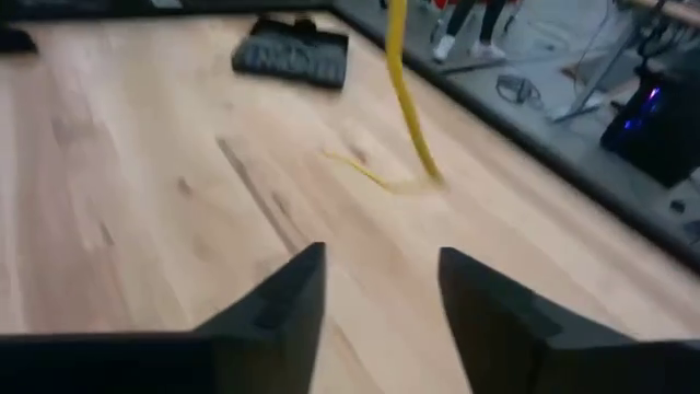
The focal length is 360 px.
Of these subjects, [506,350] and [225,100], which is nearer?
[506,350]

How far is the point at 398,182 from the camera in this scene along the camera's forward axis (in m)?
0.391

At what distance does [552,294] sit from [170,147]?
0.398m

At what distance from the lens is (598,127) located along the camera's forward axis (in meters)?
2.342

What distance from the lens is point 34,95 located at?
37.9cm

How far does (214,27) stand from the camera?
1.895 ft

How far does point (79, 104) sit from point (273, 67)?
0.753 feet

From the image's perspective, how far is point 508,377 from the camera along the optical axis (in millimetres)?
69

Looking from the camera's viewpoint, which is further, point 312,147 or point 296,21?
point 296,21

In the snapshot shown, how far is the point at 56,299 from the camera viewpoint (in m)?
0.237

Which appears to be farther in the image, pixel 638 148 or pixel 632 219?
pixel 638 148

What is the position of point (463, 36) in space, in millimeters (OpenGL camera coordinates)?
(984, 1435, -3124)

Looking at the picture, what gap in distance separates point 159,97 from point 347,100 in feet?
0.773

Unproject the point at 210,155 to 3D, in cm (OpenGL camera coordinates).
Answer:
(-14.6, 4.4, -36.4)

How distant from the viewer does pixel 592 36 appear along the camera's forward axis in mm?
3650

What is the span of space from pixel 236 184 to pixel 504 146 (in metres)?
0.357

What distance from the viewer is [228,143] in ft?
1.253

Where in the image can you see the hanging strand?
[404,88]
